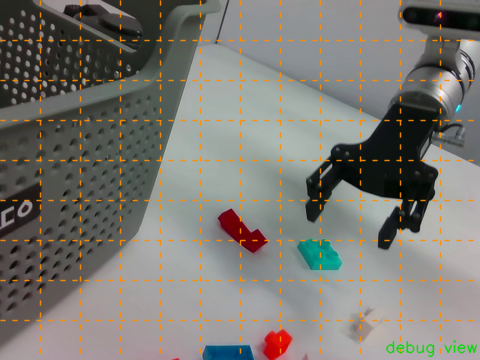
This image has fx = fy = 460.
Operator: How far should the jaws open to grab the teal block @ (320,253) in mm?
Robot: 35 millimeters
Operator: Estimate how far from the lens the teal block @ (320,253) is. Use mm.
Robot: 430 millimeters
